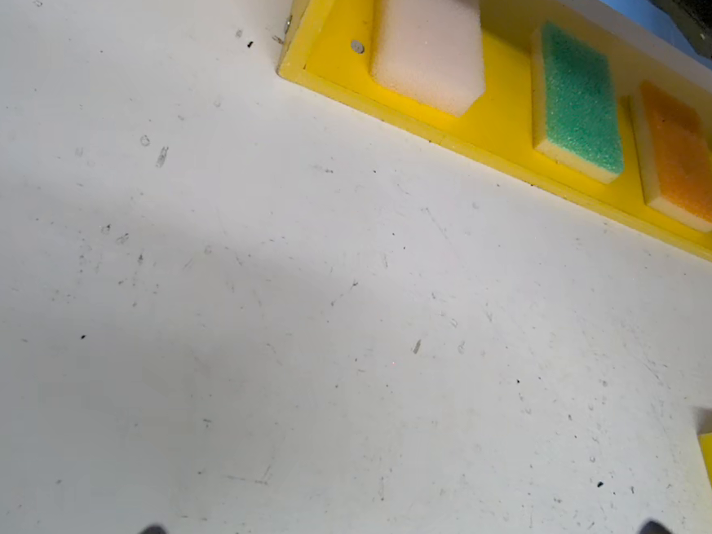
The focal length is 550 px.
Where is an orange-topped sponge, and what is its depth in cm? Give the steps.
Pixel: (672, 145)
Opposite edges: (655, 86), (689, 227)
Size in pixels = √((689 - 655)² + (227 - 86)²) = 145 px
Physical size ≈ 12.0 cm
Depth = focal length × physical size / size in pixels = 550 × 12.0 / 145 = 45.5 cm
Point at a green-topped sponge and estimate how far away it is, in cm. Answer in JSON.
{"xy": [574, 94], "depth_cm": 41.4}
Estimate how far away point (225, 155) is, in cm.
28.9
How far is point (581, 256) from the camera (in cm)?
39.2
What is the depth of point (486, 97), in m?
0.40
